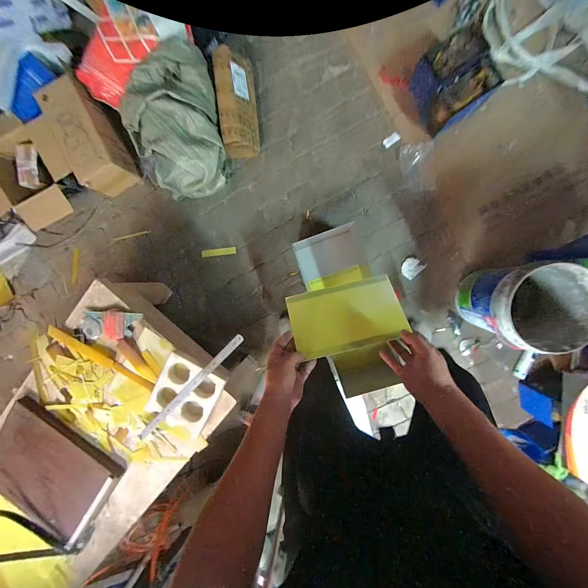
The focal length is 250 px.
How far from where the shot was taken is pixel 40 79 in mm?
1117

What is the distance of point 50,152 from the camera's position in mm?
1129

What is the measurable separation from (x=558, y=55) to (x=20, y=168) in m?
2.427

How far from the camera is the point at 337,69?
3.838 ft

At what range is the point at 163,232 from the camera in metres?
1.326

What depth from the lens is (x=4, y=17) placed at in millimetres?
978

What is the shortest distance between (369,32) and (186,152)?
101.0 cm

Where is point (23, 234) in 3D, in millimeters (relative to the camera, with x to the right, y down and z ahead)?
(-1405, -308, 1306)

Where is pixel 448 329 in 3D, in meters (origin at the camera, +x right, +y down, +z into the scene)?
(0.733, 0.171, 1.195)

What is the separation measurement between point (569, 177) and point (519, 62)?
53.6 cm

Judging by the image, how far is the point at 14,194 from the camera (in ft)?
3.968

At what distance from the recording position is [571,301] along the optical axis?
0.898 meters

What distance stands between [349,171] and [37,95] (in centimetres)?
138.4

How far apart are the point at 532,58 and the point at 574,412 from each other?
1455mm

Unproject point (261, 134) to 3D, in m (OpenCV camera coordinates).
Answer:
(-0.156, -0.751, 1.185)

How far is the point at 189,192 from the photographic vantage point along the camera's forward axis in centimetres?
116.1

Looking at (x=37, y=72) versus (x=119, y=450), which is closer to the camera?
(x=119, y=450)

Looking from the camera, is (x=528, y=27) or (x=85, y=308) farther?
(x=528, y=27)

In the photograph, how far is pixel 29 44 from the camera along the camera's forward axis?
3.519 ft

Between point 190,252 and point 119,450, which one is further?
point 190,252

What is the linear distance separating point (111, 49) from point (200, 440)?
151.1 cm
